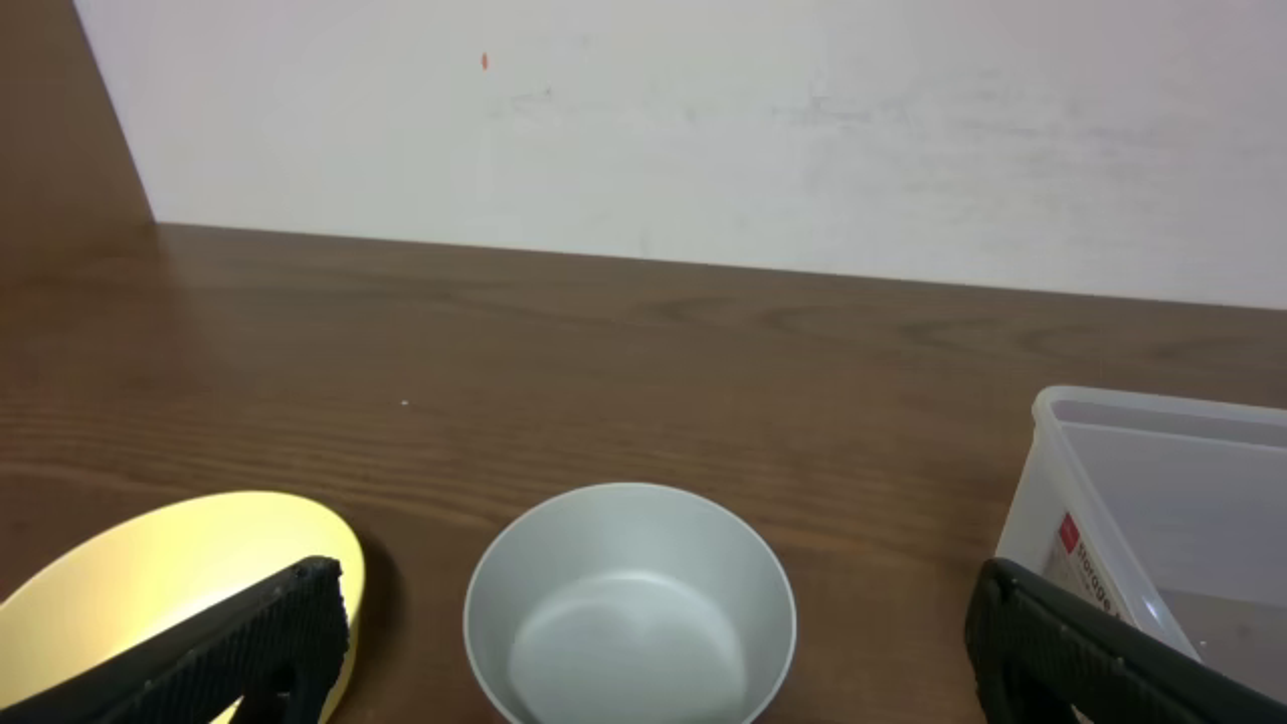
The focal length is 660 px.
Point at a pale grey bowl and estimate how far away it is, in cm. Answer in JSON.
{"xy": [632, 604], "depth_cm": 28.8}
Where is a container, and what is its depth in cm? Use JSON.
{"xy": [1147, 521], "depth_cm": 29.5}
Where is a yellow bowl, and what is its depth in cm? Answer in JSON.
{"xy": [181, 556], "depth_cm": 26.8}
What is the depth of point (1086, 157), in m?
0.526
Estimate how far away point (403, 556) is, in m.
0.307
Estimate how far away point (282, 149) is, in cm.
59.2
